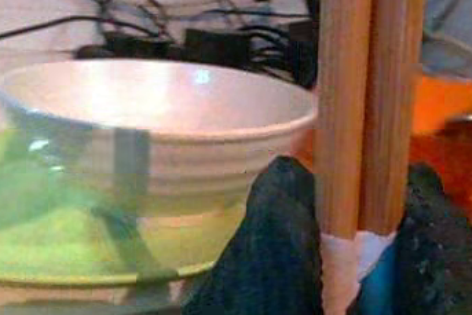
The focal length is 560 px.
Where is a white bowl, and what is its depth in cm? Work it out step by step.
Position in the image: (172, 138)
Opposite edges: (20, 131), (292, 144)
Size in the image = √((292 - 20)² + (144 - 131)²) = 272 px
True size ≈ 11.9 cm
Distance from the camera = focal length · true size / size in the image = 560 · 11.9 / 272 = 24.5 cm
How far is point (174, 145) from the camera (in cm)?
22.7
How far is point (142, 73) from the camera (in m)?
0.347
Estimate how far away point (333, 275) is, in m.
0.080
